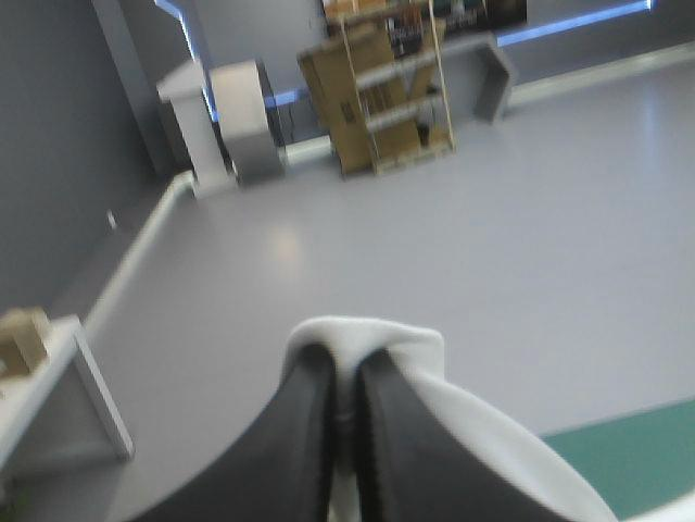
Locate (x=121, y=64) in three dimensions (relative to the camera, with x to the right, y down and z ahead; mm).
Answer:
(-2318, -1772, 5663)

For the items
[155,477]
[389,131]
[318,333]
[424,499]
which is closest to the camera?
[424,499]

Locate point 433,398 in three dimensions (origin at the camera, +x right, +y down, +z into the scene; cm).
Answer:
(2.1, 3.9, 12.7)

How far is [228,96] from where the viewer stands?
5021mm

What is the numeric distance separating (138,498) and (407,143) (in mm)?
3584

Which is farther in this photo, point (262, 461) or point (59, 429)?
point (59, 429)

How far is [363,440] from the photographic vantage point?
9.5 cm

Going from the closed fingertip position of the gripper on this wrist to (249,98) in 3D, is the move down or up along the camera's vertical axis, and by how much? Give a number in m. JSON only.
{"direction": "up", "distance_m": 1.298}

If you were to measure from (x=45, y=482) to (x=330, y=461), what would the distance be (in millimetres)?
2259

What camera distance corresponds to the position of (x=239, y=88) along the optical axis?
5031mm

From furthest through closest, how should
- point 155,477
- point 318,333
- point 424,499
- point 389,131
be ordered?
point 389,131
point 155,477
point 318,333
point 424,499

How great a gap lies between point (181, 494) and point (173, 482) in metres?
1.958

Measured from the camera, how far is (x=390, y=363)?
102 mm

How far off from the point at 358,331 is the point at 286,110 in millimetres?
5538

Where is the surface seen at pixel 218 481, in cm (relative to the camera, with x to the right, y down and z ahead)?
(-1.5, 3.0, 6.7)

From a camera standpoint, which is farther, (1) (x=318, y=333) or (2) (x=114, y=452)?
(2) (x=114, y=452)

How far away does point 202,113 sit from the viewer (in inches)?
202.93

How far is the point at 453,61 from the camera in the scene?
5160 millimetres

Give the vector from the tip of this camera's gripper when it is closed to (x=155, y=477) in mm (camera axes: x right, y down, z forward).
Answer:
(-628, 786, 1697)

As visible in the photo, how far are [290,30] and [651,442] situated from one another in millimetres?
5201

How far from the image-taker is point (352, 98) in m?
4.508

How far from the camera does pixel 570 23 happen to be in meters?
5.439

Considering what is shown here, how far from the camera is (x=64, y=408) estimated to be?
1885 millimetres

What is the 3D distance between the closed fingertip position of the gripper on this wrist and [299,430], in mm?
42

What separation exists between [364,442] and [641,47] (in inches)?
262.78

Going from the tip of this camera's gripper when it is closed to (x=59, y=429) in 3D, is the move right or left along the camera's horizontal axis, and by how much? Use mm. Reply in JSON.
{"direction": "left", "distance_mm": 994}

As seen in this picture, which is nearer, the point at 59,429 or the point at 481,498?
the point at 481,498
